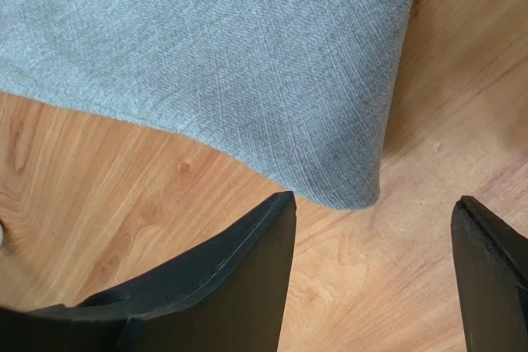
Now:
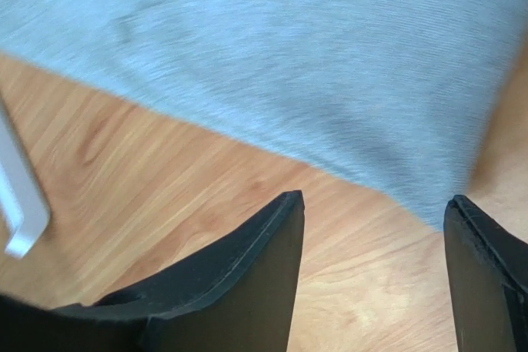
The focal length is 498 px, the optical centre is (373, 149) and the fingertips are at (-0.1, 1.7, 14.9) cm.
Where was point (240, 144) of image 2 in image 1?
[152, 129]
